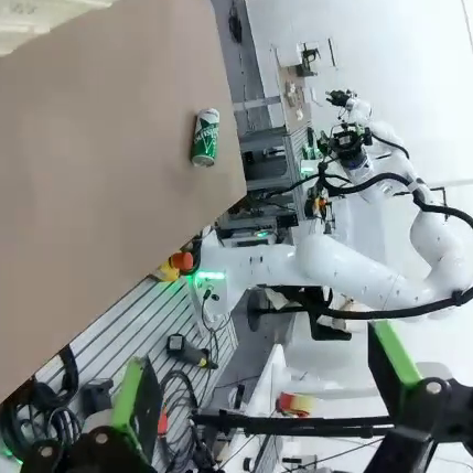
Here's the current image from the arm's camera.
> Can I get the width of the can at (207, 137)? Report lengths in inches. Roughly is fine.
2 in
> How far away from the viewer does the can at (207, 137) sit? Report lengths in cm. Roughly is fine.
80 cm
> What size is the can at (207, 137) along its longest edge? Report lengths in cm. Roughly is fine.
12 cm
